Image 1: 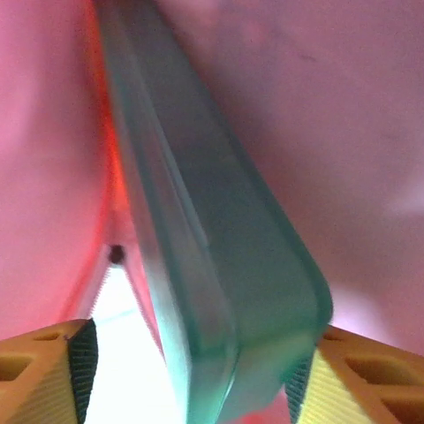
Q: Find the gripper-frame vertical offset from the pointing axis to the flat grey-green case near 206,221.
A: The flat grey-green case near 206,221 is 37 millimeters up.
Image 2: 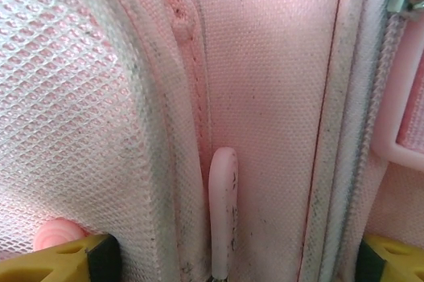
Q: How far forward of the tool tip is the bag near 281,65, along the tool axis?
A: Roughly 12 millimeters ahead of the tips.
